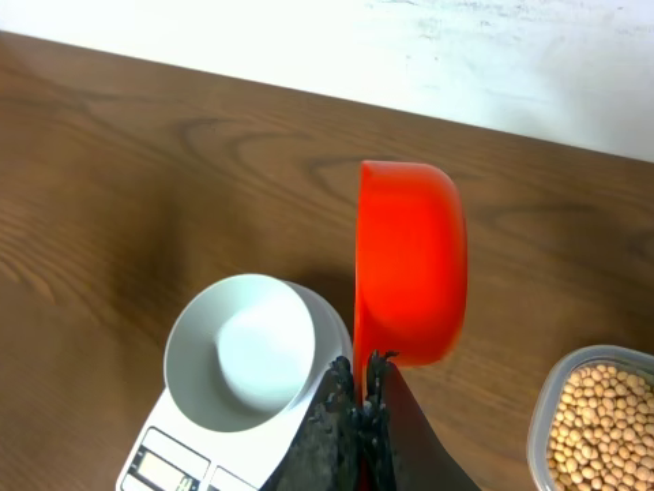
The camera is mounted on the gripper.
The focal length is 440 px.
Prompt: dist the spot at (594, 272) to the red scoop at pixel (410, 259) (cm)?
Response: approx. 36.0 centimeters

Prompt: From where this photo was taken, how far away is the spot at (194, 373) (cm)?
Response: approx. 36.1 centimeters

Prompt: how far between the spot at (542, 258) and the spot at (448, 266)
Answer in cm.
Response: approx. 34.4 centimeters

Prompt: Nearer to camera: the spot at (45, 138), or the red scoop at pixel (410, 259)?
Response: the red scoop at pixel (410, 259)

Prompt: what is distance of the spot at (181, 71) to the camera
Answer in cm.
Response: approx. 63.9 centimeters

Prompt: Measure the spot at (205, 373) to the spot at (181, 71), straight line. Answer in cm.
Response: approx. 45.8 centimeters

Prompt: How far off is the spot at (542, 258) from whoever took this picture (cm)?
Response: approx. 40.1 centimeters

Prompt: Tell me the distance between the camera and the spot at (205, 373). Answer in cm.
Response: approx. 37.0 centimeters

